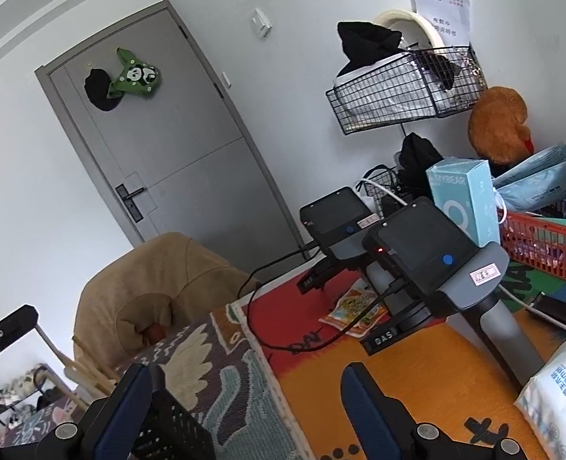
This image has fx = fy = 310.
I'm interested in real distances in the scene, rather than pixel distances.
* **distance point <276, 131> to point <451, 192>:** 1111mm
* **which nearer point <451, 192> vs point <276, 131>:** Point <451, 192>
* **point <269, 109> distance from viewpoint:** 1266mm
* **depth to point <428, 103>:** 358mm
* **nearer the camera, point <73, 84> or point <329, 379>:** Point <329, 379>
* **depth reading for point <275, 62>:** 972mm
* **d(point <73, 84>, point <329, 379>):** 1876mm
